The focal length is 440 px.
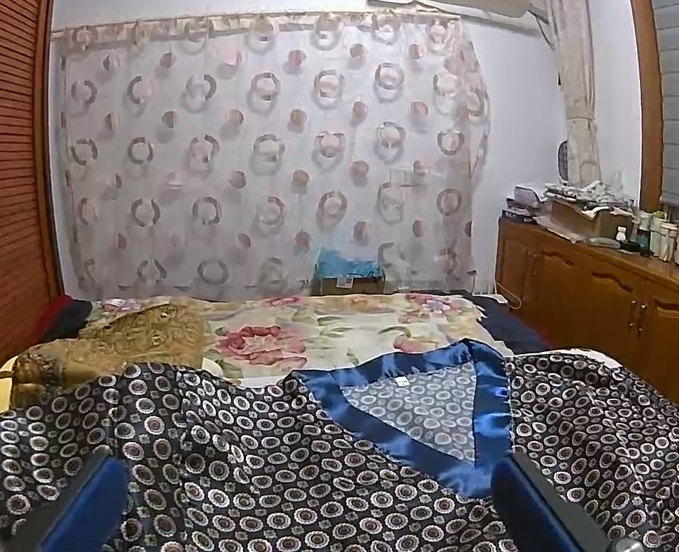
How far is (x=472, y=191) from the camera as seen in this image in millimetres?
2248

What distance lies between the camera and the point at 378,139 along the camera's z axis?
2.150 m

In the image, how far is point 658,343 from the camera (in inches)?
47.09

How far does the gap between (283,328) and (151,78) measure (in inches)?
59.23

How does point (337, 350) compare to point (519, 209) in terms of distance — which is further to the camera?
point (519, 209)

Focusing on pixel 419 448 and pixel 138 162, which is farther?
pixel 138 162

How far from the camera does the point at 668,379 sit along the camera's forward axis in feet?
3.715

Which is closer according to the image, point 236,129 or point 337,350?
point 337,350

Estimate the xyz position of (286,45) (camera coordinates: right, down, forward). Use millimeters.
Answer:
(-243, -1171, 1959)

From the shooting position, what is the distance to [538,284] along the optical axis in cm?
200.7

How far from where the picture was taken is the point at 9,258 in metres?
0.909

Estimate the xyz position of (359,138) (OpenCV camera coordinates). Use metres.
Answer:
(0.108, -0.705, 2.140)

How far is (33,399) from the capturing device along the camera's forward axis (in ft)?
0.971

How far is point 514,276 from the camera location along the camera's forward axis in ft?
7.353

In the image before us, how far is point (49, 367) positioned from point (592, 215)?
188.2 cm

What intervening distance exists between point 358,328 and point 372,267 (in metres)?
0.886

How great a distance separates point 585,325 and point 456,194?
969mm

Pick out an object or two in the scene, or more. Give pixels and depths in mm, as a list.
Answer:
- plain blue V-neck collar (422, 420): 350 mm
- gold pillow (131, 335): 399 mm
